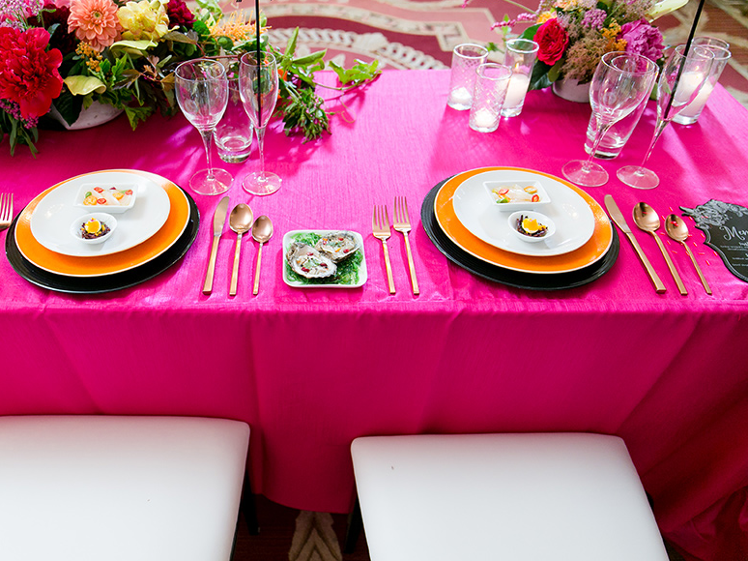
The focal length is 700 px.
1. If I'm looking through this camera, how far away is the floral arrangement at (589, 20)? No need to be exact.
~1.36 m
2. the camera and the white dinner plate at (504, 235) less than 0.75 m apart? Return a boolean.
False
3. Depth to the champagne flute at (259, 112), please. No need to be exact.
~1.19 m
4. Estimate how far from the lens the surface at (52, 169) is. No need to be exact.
~1.32 m
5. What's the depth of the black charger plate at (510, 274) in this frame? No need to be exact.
~1.06 m
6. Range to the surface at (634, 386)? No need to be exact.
~1.14 m
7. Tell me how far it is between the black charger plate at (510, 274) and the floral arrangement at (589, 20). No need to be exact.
~0.62 m
